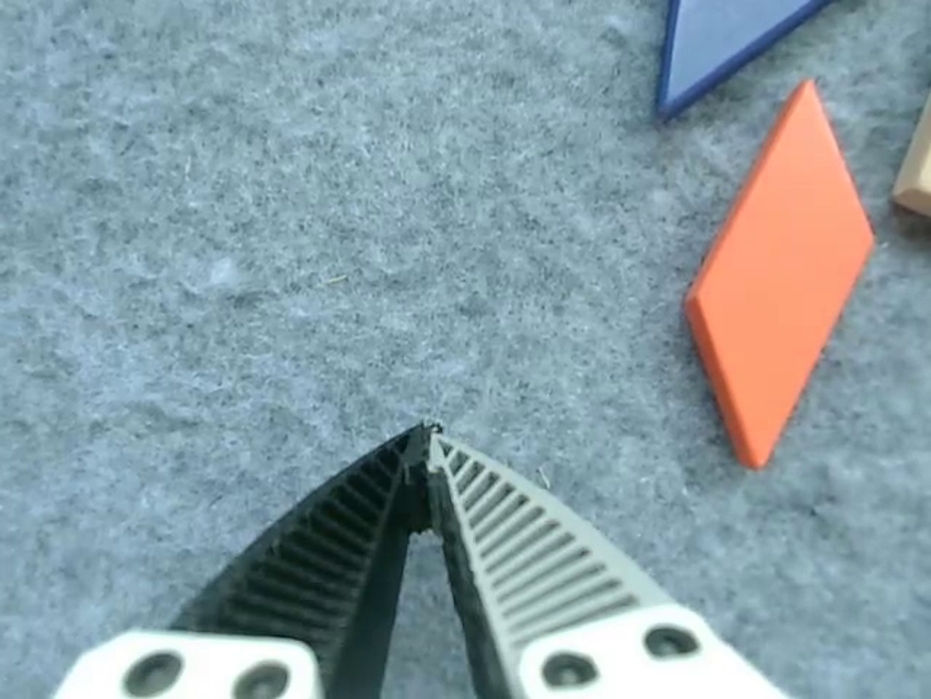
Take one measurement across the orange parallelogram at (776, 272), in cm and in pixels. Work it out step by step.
Real size ≈ 2.6 cm
Opposite edges: (714, 241), (844, 307)
Size in the image = √((844 - 714)² + (307 - 241)²) = 146 px
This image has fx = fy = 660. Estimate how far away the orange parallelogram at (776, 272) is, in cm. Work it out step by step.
Distance = focal length × real size / size in the image = 660 × 2.6 / 146 = 11.8 cm
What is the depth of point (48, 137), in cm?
14.2
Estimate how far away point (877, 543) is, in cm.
12.6
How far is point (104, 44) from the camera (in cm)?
14.3
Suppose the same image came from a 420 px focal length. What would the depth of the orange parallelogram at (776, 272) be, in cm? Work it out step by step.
Distance = focal length × real size / size in the image = 420 × 2.6 / 146 = 7.5 cm
